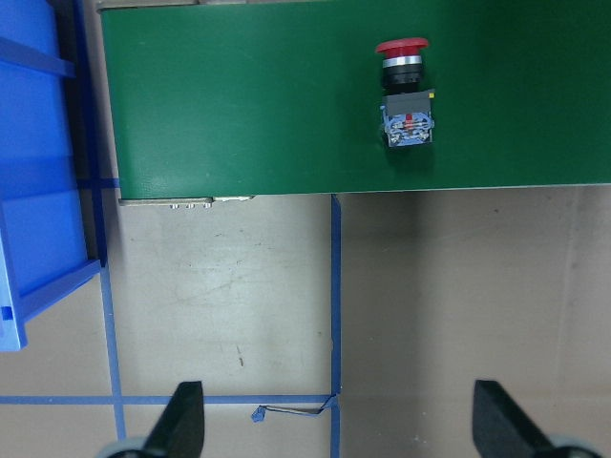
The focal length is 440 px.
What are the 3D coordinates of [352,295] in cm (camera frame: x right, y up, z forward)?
(4.7, -6.7, 46.1)

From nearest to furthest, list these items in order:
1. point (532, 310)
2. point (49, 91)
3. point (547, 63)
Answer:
point (547, 63) → point (49, 91) → point (532, 310)

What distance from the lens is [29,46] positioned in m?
0.362

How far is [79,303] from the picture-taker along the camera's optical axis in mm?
465

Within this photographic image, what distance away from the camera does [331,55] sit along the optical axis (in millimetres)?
352

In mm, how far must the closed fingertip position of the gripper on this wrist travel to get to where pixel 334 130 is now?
247

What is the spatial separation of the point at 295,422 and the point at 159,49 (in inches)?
15.60

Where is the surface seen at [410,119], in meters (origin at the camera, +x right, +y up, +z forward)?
(0.078, 0.084, 0.334)

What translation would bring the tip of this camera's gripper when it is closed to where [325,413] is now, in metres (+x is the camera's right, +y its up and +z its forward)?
(0.006, -0.144, 0.327)

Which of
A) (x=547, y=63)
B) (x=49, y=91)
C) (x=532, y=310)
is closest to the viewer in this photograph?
(x=547, y=63)

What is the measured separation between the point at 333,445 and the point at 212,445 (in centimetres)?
13.6

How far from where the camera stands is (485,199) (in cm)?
44.1

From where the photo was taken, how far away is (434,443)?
0.495m

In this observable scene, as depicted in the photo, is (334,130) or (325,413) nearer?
(334,130)

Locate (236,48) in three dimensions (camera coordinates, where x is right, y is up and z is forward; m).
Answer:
(-0.057, 0.145, 0.351)

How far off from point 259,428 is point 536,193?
385 mm

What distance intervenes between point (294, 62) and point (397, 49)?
3.18 inches

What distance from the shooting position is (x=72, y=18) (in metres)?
0.409

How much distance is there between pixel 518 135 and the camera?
363 mm

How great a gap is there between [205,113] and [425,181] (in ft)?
0.624

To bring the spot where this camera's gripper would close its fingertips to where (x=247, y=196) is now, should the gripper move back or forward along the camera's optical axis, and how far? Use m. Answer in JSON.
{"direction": "forward", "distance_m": 0.216}

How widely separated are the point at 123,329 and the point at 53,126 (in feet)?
0.703

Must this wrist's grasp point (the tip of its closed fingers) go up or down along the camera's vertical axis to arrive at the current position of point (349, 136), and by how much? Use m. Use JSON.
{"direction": "up", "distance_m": 0.135}

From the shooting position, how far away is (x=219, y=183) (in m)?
0.372

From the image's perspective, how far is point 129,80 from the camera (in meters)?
0.356

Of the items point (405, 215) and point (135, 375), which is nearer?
point (405, 215)
